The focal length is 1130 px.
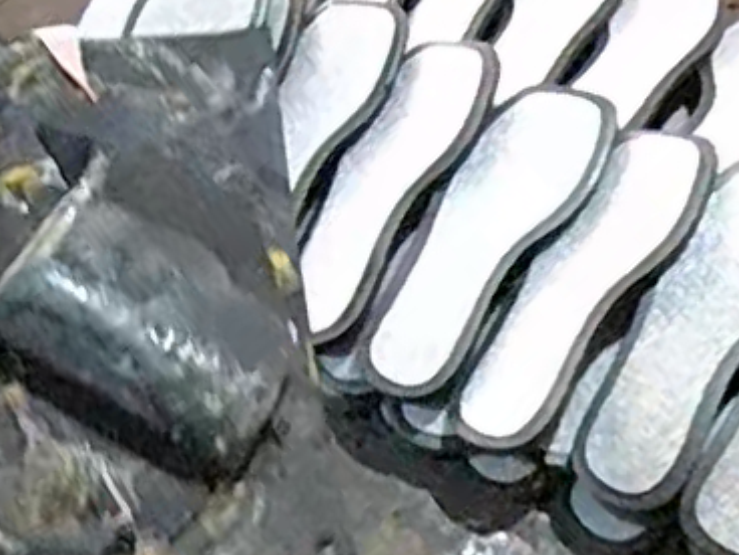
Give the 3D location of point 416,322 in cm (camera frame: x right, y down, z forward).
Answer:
(2.8, 2.7, 69.2)

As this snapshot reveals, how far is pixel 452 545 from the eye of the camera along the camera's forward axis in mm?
676

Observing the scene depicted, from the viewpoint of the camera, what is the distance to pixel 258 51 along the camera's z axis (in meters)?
0.464

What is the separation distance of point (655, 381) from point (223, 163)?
1.093 feet

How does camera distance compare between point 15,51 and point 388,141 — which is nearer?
point 15,51

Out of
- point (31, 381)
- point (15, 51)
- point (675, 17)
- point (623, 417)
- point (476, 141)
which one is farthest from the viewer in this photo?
point (675, 17)

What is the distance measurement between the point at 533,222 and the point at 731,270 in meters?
0.120

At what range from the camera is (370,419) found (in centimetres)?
69.3

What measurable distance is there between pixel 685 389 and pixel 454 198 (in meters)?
0.182

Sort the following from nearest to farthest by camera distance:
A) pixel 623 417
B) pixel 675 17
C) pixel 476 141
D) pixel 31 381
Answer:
1. pixel 31 381
2. pixel 623 417
3. pixel 476 141
4. pixel 675 17

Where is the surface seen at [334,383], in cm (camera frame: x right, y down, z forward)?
(-2.2, 6.5, 69.6)

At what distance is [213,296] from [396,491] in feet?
1.029

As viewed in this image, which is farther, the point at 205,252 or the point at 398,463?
the point at 398,463

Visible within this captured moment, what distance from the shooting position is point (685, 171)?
0.710 metres

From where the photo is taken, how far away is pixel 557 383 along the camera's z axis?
0.674 meters

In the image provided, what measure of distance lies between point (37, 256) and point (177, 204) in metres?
0.059

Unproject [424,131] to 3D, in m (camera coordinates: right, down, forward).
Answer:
(0.036, -0.096, 0.748)

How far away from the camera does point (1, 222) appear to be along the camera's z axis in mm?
401

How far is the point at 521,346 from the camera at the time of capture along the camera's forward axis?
0.684 meters

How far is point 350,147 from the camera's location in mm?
752

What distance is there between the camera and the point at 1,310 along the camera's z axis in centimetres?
38.4

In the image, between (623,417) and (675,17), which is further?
(675,17)

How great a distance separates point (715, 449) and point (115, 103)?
401 millimetres
